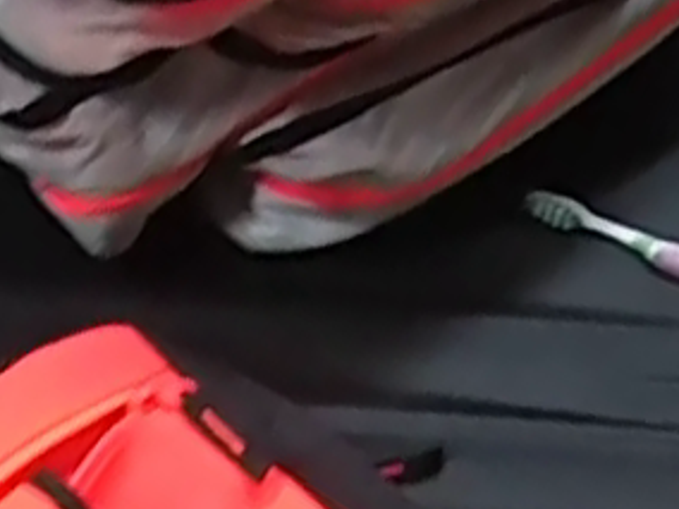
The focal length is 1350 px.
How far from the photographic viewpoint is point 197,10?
1.803 feet

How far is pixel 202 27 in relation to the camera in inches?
21.97

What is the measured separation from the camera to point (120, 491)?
487 mm

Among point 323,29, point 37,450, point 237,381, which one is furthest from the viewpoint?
point 323,29

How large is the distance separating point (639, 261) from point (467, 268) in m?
0.085

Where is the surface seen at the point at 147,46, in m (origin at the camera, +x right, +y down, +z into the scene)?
(-0.079, -0.085, 0.555)

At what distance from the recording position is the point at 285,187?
0.621 meters

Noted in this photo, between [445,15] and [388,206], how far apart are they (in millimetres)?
99

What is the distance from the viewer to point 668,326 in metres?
0.626

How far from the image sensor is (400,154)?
615 mm

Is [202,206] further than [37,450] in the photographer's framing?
Yes

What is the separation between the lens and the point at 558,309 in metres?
0.634

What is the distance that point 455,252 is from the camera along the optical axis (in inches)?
26.72

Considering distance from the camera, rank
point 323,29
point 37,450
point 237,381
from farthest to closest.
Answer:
point 323,29 > point 237,381 > point 37,450

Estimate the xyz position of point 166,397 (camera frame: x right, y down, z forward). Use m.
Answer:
(-0.065, 0.054, 0.512)

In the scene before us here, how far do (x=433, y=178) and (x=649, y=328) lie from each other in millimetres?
122

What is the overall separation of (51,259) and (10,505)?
21.8cm

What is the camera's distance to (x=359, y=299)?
0.653 m

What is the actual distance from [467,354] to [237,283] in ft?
0.392

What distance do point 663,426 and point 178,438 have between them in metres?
0.211

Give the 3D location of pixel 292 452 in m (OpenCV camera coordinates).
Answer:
(-0.018, 0.077, 0.527)

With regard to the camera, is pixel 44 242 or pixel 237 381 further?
pixel 44 242

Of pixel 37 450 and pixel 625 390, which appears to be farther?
pixel 625 390
